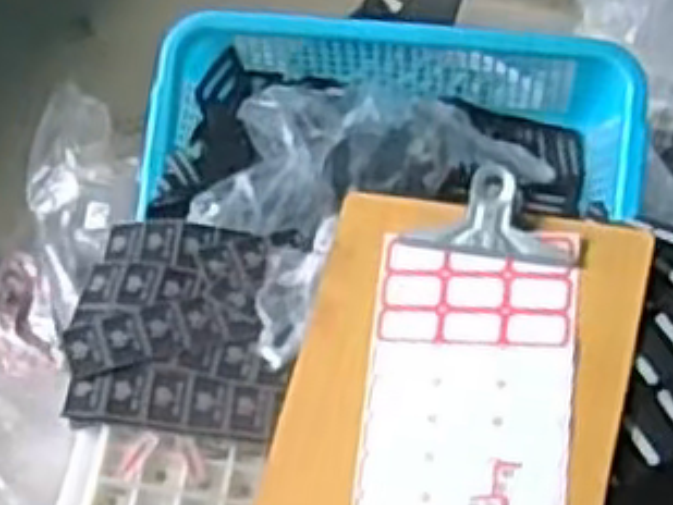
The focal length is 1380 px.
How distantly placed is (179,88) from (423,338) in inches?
15.41

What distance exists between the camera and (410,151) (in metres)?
1.140

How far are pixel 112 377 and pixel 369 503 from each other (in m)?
0.188

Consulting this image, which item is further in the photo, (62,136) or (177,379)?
(62,136)

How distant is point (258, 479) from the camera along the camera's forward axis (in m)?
0.837

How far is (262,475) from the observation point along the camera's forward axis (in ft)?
2.691

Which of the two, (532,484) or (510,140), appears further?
(510,140)

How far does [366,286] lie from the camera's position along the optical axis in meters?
0.862

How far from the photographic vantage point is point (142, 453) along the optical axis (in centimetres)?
84.8

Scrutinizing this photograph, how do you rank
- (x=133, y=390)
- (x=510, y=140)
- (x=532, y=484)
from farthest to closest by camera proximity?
(x=510, y=140)
(x=133, y=390)
(x=532, y=484)

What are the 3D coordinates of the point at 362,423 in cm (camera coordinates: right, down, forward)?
(1.6, 10.2, 81.7)

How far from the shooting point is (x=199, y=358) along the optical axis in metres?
0.877

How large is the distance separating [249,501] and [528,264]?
0.223 m

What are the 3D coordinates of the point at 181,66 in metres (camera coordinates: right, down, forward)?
(-0.127, -0.152, 1.134)

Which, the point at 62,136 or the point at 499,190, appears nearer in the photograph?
the point at 499,190

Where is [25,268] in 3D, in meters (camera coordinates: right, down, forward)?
(-0.265, 0.014, 1.163)

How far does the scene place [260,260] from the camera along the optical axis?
0.930 meters

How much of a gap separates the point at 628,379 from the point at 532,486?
3.39 inches

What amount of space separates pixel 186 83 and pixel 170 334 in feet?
1.031

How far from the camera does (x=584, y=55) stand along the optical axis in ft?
3.682

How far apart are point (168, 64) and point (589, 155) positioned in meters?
0.354

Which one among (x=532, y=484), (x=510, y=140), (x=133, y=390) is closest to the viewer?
(x=532, y=484)

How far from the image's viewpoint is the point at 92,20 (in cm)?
147.3
